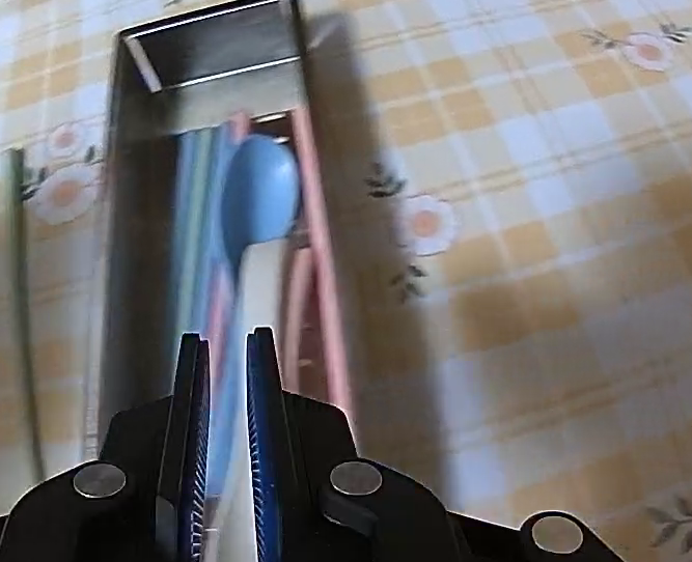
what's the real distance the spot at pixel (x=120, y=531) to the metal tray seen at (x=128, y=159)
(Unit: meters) About 0.224 m.
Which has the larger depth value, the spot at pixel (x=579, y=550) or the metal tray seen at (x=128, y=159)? The metal tray seen at (x=128, y=159) is further away.
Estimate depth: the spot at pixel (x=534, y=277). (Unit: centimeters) I'd say 25.4 cm.
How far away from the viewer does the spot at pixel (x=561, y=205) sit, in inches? The spot at pixel (x=561, y=205) sits about 10.5 in away.
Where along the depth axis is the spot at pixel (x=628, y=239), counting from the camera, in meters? I'd say 0.256 m.
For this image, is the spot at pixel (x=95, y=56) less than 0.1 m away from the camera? nope
